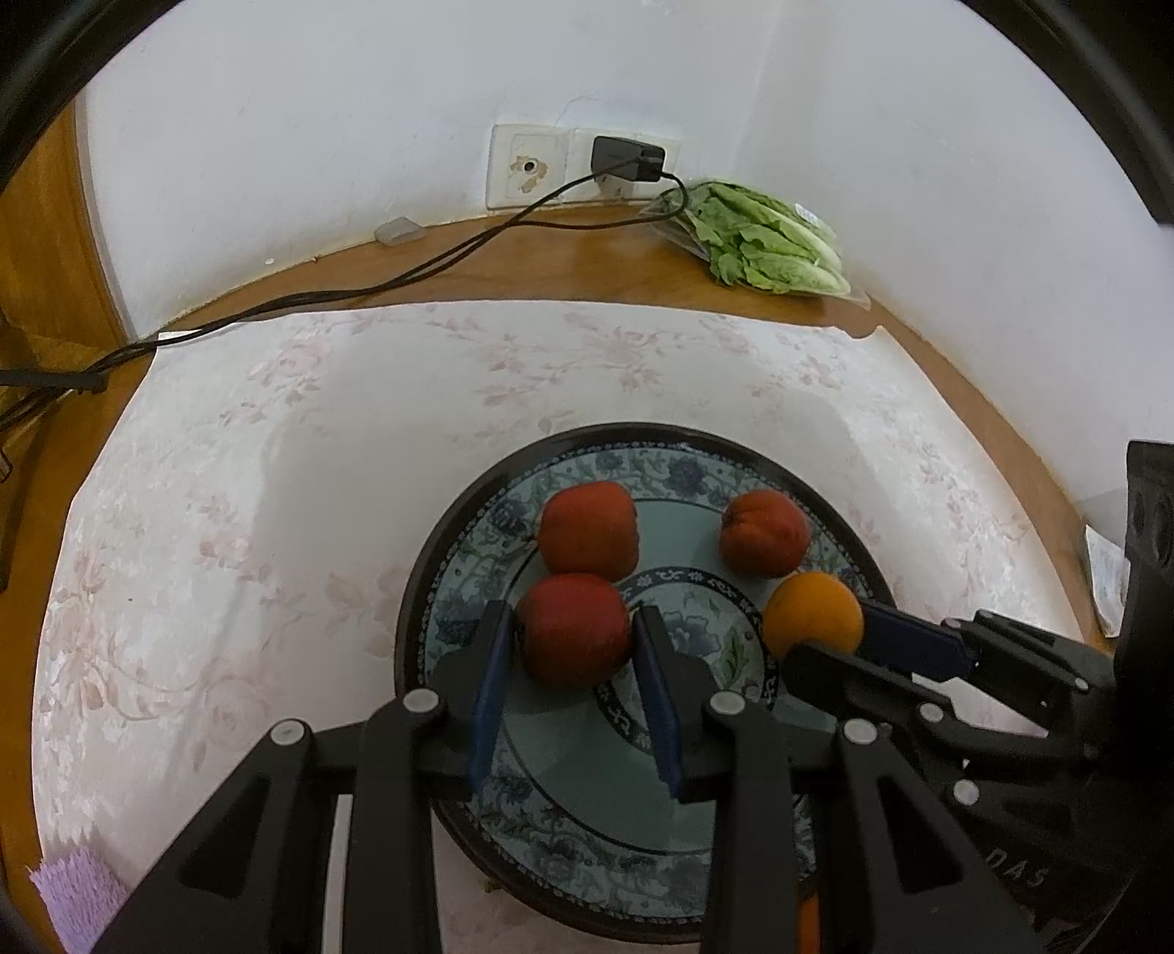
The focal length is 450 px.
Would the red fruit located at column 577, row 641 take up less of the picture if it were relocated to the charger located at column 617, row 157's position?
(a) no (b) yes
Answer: b
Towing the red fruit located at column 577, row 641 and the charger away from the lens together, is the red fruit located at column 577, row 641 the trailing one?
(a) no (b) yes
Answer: b
